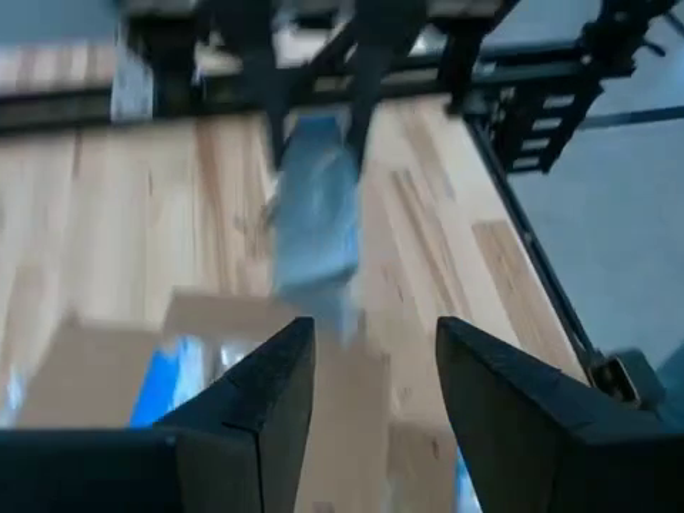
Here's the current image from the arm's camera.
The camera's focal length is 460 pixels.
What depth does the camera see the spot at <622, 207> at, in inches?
About 70.1 inches

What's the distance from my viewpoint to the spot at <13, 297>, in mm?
About 453 millimeters

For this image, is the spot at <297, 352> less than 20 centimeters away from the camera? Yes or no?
Yes

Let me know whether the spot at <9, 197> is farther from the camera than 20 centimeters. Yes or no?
Yes

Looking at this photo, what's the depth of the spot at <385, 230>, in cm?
About 52.0 centimeters

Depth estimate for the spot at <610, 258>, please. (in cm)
About 164.5 centimeters

